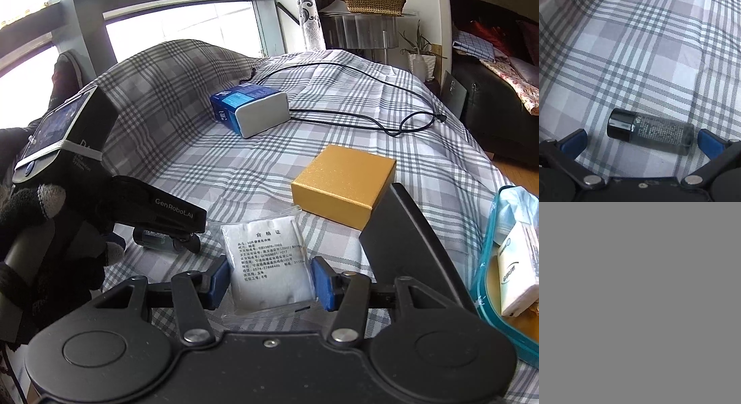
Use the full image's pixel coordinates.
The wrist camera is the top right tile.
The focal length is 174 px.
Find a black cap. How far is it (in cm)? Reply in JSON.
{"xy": [621, 124], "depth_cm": 13.8}
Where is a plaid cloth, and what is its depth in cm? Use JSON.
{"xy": [639, 40], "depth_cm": 19.2}
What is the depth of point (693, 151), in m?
0.148
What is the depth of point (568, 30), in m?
0.194
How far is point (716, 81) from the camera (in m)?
0.172
